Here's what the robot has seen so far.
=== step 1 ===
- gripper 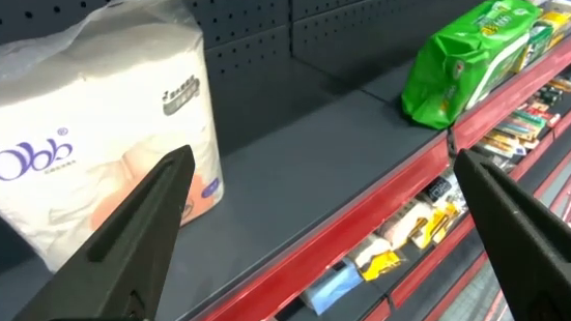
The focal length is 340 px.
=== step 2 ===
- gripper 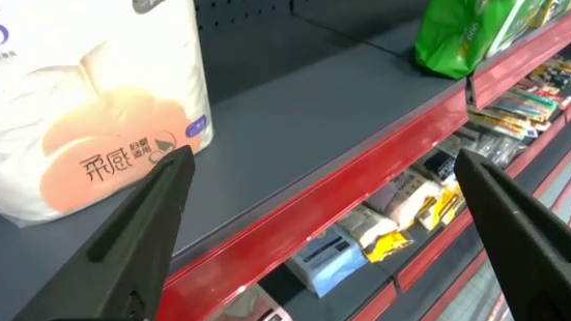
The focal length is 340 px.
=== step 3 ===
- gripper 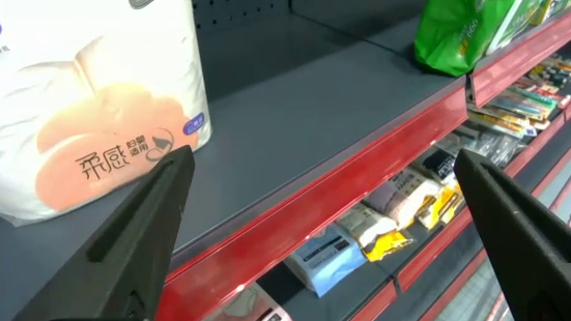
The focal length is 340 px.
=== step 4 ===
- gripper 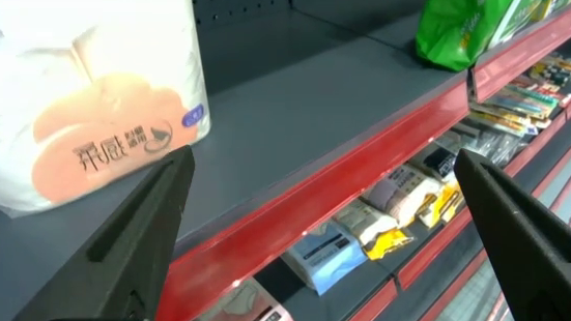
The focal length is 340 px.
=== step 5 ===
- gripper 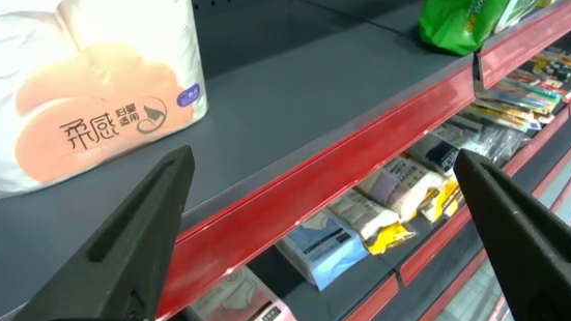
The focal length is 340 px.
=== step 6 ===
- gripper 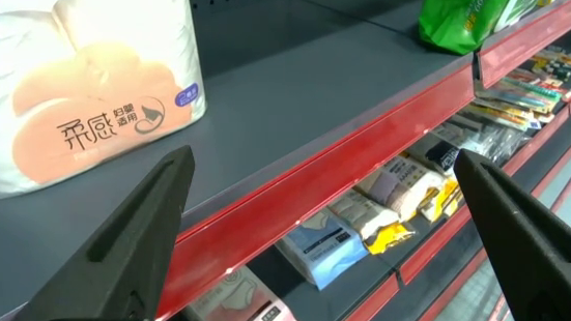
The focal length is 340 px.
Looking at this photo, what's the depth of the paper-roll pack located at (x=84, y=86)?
208 millimeters
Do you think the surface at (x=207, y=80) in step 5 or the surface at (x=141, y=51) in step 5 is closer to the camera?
the surface at (x=141, y=51) in step 5
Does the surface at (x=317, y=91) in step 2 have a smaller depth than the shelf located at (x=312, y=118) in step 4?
no
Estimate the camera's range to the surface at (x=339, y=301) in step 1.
678 millimeters
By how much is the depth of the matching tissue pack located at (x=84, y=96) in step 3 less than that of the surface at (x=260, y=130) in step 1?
221 millimeters
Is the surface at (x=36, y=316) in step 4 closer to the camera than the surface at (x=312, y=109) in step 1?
yes
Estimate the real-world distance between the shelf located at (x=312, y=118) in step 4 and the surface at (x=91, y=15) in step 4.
176 millimeters
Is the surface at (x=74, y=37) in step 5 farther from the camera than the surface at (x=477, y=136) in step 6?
no
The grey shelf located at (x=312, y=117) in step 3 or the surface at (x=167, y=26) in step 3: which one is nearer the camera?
the surface at (x=167, y=26) in step 3
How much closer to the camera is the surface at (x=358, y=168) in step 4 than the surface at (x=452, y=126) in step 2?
78 millimeters
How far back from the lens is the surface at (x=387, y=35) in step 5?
397 millimeters
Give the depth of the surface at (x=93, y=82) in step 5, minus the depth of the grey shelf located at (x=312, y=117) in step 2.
-111 millimeters
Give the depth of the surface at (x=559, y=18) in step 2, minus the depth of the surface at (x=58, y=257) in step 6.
290 millimeters
